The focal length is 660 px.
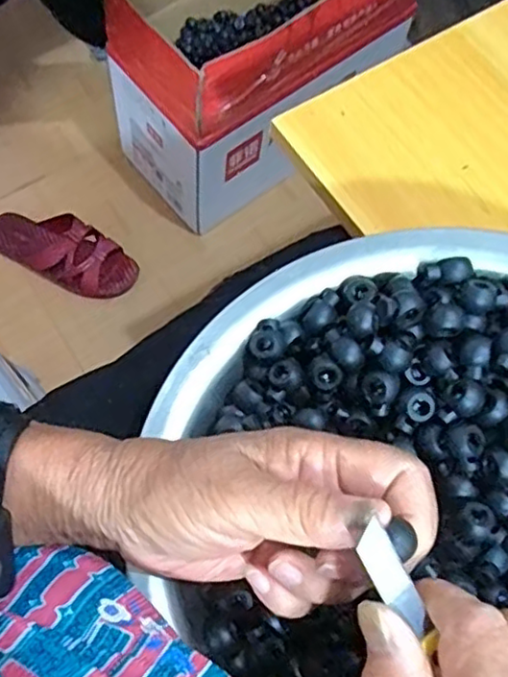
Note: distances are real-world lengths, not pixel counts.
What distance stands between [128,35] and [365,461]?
0.790 meters

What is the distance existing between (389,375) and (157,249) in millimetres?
748

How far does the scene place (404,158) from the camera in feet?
1.547

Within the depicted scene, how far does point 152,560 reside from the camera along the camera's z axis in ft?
0.885

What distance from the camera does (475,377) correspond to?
318mm

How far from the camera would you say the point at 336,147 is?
18.42 inches

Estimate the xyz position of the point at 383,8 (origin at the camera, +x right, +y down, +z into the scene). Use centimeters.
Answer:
(16.6, -42.9, 91.0)

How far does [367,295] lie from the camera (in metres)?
0.340

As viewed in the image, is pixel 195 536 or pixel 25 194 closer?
pixel 195 536

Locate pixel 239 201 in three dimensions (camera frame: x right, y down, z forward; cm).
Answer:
(-2.4, -20.7, 102.1)

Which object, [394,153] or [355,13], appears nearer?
[394,153]

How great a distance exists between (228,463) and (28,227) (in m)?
0.835

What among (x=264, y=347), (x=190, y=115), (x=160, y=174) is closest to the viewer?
(x=264, y=347)

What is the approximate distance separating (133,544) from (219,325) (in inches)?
5.14

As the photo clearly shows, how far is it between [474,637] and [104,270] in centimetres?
83.5

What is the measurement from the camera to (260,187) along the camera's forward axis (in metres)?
1.027

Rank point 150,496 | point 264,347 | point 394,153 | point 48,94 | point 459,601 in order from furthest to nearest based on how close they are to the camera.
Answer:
point 48,94, point 394,153, point 264,347, point 150,496, point 459,601

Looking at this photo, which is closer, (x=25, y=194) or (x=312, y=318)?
(x=312, y=318)

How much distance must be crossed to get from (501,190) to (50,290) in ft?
2.220

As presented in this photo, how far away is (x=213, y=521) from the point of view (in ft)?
0.771

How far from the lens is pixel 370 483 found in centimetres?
25.2

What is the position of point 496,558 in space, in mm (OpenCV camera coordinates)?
(110, 100, 303)

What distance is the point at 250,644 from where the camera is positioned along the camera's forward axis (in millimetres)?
303
